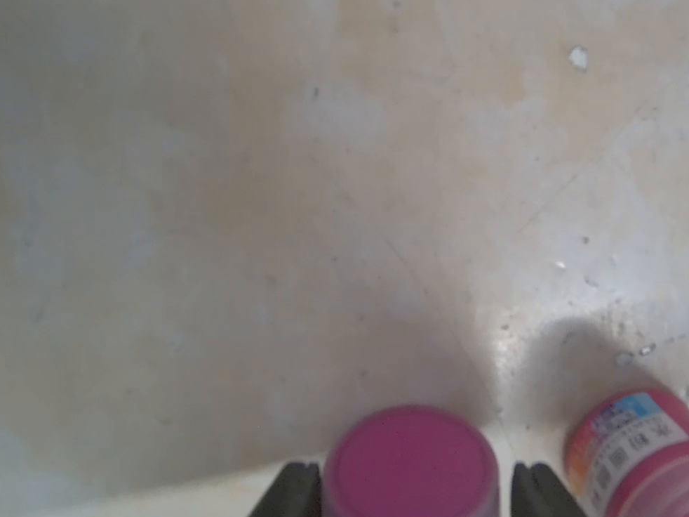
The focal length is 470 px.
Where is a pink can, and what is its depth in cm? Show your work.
Location: (409, 463)
Edge pixels: (323, 505), (499, 505)
Size in pixels = 499 - 323 = 176 px
Physical size ~ 3.1 cm
Depth = focal length * physical size / size in pixels = 470 * 3.1 / 176 = 8.3 cm
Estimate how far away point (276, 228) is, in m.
0.090
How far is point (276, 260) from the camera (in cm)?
9.2
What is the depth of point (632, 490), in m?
0.094
